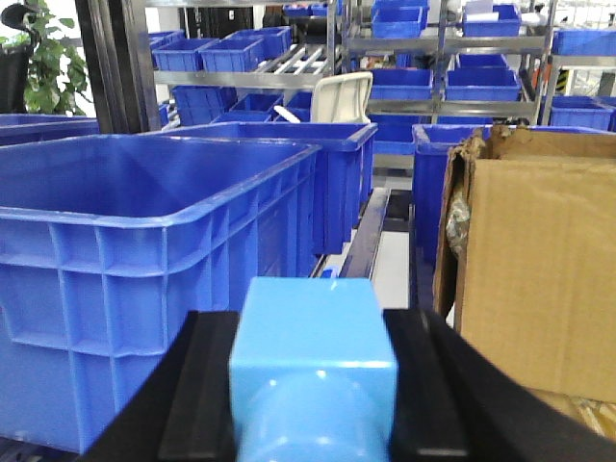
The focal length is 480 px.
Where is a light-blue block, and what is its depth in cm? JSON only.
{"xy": [313, 366], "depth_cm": 8.9}
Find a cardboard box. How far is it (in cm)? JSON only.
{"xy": [531, 283], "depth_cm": 32.3}
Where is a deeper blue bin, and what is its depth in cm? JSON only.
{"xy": [129, 231], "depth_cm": 24.6}
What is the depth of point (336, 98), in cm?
224.0
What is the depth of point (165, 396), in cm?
8.4
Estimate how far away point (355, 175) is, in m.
0.70
